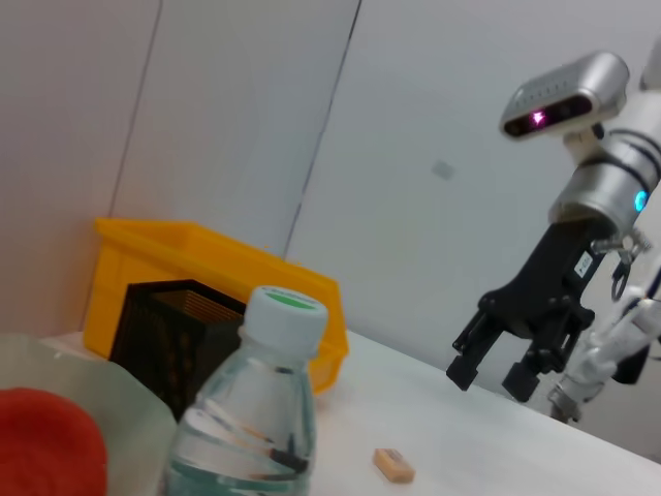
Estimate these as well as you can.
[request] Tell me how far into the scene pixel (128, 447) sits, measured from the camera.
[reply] about 38.4 cm
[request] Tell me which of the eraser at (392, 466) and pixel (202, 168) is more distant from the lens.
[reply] pixel (202, 168)
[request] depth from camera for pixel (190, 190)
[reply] about 70.3 cm
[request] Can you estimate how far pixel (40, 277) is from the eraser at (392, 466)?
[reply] about 33.8 cm
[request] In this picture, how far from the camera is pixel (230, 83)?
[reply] about 70.4 cm
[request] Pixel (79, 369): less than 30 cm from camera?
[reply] no
